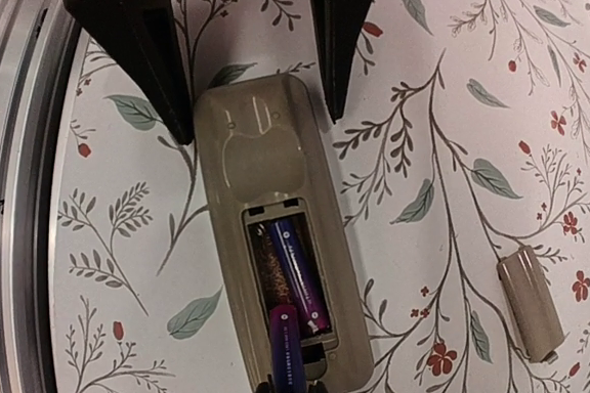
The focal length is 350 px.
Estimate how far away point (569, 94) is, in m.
0.16
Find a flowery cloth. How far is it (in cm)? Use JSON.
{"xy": [471, 146], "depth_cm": 15.1}
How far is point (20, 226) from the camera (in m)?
0.15
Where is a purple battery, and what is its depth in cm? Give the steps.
Pixel: (304, 290)
Edges: (279, 219), (319, 333)
Apparent size = sqrt((319 - 279)^2 + (333 - 219)^2) = 121 px
True size ≈ 4.3 cm
Depth = focal length * true size / apparent size = 350 * 4.3 / 121 = 12.4 cm
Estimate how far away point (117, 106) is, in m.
0.15
